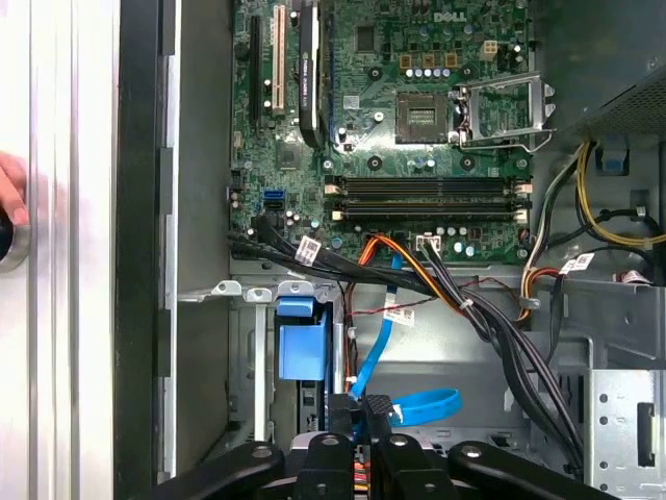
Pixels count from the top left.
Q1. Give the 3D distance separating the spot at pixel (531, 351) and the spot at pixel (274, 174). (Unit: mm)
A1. 231mm

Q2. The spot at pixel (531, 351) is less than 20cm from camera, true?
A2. No

